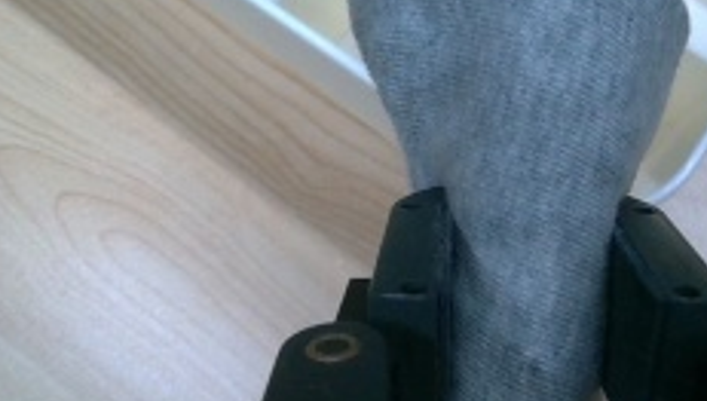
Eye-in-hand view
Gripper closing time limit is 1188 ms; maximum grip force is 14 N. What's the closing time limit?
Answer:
1188 ms
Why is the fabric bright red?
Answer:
The fabric isn't red; it is grey.
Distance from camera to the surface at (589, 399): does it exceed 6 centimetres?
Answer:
yes
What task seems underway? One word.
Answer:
Grasping
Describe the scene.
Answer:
A black gripper holds a piece of grey woven fabric between its two jaws. Below it is a light surface with a wood grain pattern. Behind the fabric, part of a container with a pale rim is visible.
